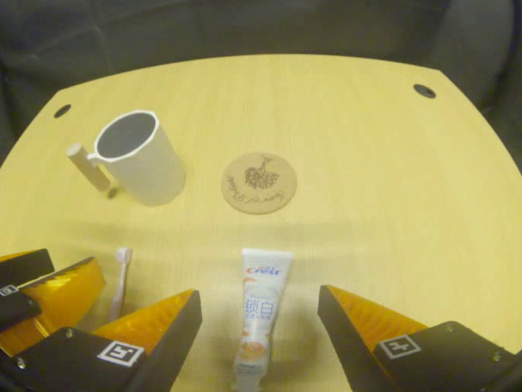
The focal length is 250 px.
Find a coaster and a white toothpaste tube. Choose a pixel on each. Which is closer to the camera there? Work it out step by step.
Coaster: pixel (259, 182), depth ≈ 29.3 cm
White toothpaste tube: pixel (256, 318), depth ≈ 18.0 cm
Compare the depths: 18.0 < 29.3
Answer: white toothpaste tube
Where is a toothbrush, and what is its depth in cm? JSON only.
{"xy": [123, 256], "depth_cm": 23.6}
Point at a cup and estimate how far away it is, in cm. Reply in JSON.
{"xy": [140, 157], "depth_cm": 21.2}
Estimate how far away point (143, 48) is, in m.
0.520
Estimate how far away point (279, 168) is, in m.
0.303
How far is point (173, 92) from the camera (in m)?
0.447
